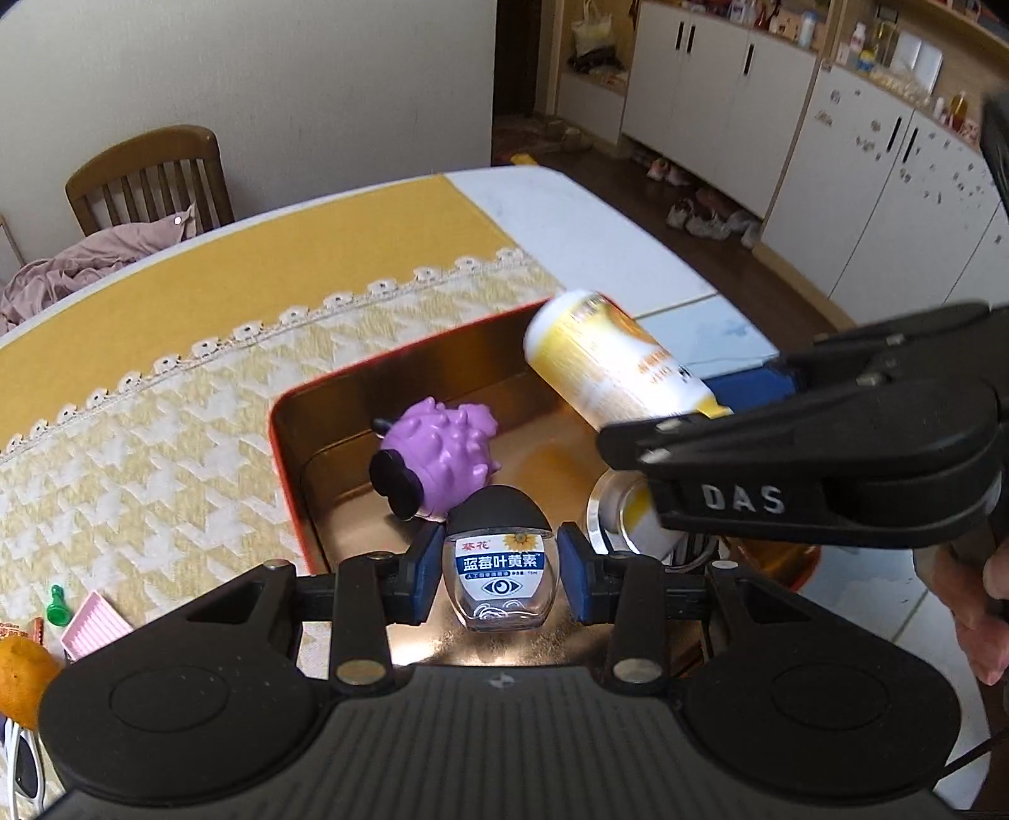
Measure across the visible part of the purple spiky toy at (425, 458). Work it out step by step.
Physical size ≈ 5.3 cm
Endpoints: (372, 458), (491, 458)
Size in the image = 491 - 372 = 119 px
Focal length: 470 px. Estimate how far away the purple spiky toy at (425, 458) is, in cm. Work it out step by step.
Depth = focal length · physical size / size in the image = 470 · 5.3 / 119 = 20.9 cm
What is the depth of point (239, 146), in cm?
81.7
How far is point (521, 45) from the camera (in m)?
2.199
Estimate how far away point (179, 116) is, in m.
0.679
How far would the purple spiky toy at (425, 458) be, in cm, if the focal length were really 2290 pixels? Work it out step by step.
Depth = focal length · physical size / size in the image = 2290 · 5.3 / 119 = 102.0 cm
